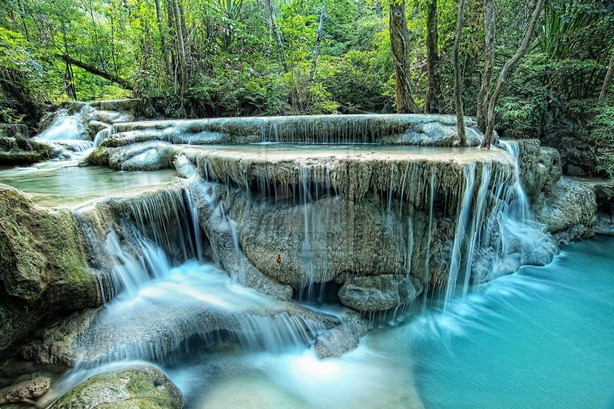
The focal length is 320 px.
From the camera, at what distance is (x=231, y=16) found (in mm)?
11633

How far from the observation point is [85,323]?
3.40 metres

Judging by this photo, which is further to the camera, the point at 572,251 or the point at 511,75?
the point at 511,75

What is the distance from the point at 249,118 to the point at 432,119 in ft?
13.9

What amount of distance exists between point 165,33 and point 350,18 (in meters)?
12.2

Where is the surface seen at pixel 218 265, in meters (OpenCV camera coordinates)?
(-1.35, 0.93, 4.80)

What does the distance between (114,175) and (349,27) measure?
16.1m

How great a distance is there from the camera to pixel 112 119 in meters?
9.49

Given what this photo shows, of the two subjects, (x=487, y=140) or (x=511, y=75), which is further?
(x=511, y=75)

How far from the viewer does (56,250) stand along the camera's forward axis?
129 inches

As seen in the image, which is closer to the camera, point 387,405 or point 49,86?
point 387,405

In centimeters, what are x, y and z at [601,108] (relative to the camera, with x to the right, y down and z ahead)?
(664, -216, 712)

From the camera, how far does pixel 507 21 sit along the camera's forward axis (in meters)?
9.77

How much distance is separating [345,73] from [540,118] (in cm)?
864

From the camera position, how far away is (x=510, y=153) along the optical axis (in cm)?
610

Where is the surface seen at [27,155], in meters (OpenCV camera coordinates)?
(-6.15, -1.09, 6.95)

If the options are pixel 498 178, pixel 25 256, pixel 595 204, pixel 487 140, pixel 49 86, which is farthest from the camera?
pixel 49 86

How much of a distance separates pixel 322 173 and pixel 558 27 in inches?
328

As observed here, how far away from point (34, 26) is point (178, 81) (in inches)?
266

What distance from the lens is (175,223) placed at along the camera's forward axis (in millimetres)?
4750

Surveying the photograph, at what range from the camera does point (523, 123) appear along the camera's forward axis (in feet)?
24.9

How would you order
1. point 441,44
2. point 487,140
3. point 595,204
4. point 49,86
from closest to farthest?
1. point 487,140
2. point 595,204
3. point 441,44
4. point 49,86

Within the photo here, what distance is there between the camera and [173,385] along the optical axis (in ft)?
10.4
